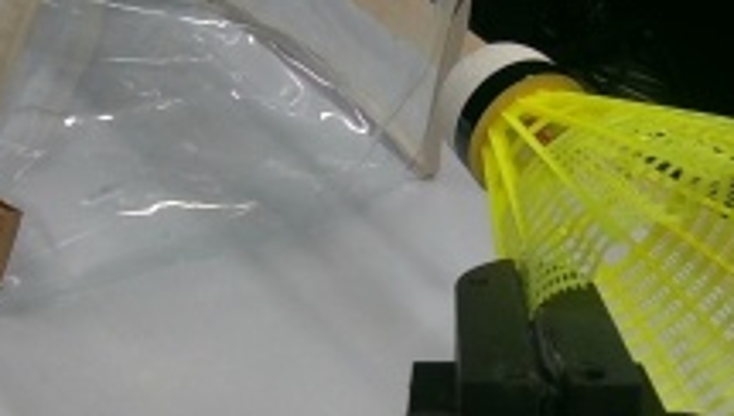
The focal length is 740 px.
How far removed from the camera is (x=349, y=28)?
1.645 ft

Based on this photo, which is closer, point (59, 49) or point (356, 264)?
point (356, 264)

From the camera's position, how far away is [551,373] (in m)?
0.078

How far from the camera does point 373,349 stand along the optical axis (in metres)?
0.304

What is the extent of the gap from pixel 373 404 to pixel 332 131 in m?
0.176

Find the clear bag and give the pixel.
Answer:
(124, 90)

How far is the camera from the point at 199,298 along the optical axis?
30.8cm

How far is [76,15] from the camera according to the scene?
0.439 meters

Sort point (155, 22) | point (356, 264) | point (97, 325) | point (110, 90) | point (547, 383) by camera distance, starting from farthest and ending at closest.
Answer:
point (155, 22) → point (110, 90) → point (356, 264) → point (97, 325) → point (547, 383)

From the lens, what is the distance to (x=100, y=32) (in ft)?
1.418

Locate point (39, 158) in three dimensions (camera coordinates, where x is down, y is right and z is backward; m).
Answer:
(-0.021, -0.143, -0.350)

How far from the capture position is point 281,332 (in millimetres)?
302

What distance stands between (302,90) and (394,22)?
0.384 feet

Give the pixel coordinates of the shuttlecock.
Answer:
[691,236]

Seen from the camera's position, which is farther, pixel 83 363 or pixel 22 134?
pixel 22 134

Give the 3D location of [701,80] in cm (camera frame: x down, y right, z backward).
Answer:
(-33.0, 85.5, -184.6)

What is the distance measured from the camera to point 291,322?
0.307 metres

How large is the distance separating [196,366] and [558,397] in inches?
8.94

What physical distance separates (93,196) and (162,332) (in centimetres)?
8.1
